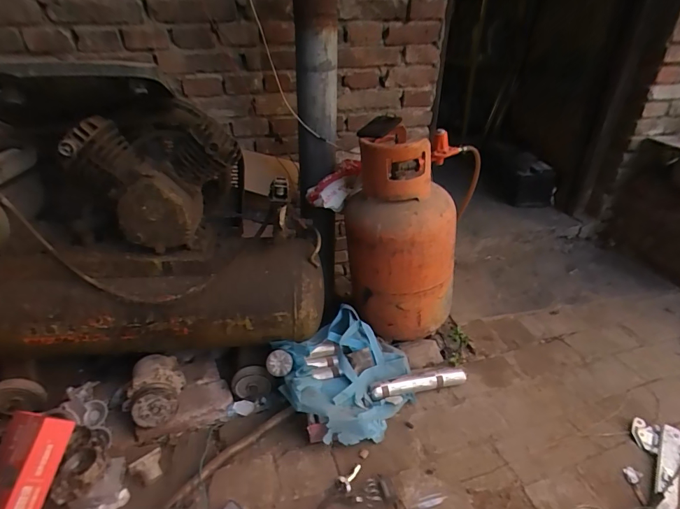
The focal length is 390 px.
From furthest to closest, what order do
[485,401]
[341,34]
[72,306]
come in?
[341,34] → [485,401] → [72,306]

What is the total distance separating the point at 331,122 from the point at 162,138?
437mm

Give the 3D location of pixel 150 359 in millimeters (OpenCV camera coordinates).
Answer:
(-492, 274, 1021)

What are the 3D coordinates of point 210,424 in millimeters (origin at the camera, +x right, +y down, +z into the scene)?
(-331, 434, 1001)

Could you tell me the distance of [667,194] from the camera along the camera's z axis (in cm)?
146.7

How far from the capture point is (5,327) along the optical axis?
868mm

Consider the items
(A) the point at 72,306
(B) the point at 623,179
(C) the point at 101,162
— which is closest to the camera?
(C) the point at 101,162

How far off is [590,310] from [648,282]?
30.0 cm

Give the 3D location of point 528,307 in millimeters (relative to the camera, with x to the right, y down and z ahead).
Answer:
(659, 187, 1371)

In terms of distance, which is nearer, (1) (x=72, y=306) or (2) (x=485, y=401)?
(1) (x=72, y=306)

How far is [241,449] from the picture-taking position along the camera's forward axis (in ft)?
3.013

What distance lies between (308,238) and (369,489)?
24.37 inches

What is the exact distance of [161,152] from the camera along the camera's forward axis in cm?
102.2

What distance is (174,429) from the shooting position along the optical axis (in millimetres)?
973

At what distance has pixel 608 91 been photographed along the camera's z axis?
5.272 feet

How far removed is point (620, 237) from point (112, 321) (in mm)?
1821

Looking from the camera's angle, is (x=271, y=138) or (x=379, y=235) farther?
(x=271, y=138)

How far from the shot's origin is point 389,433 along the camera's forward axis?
3.173ft

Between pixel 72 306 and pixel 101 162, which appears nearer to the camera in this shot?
pixel 101 162

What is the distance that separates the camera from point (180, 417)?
987mm

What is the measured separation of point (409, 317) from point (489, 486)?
0.449 metres

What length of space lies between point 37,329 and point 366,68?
112.0cm

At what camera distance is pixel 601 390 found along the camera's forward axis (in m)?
1.064
